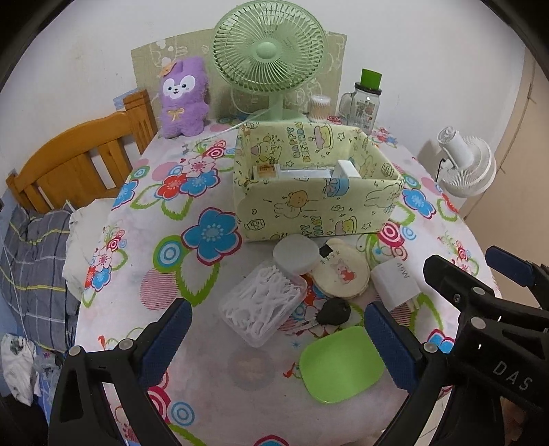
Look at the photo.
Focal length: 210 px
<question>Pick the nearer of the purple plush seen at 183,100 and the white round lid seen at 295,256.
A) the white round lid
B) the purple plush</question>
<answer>A)</answer>
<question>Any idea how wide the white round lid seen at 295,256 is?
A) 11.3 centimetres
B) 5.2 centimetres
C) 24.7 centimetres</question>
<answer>B)</answer>
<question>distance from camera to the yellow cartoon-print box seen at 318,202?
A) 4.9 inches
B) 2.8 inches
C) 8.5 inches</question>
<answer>C)</answer>
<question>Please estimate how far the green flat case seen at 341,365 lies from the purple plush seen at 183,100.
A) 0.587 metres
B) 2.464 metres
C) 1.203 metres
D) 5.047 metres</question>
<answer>A)</answer>
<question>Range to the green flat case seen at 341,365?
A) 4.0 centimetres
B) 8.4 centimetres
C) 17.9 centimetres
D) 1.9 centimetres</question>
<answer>C)</answer>
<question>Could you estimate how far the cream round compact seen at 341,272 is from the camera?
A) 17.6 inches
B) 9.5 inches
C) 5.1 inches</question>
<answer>B)</answer>
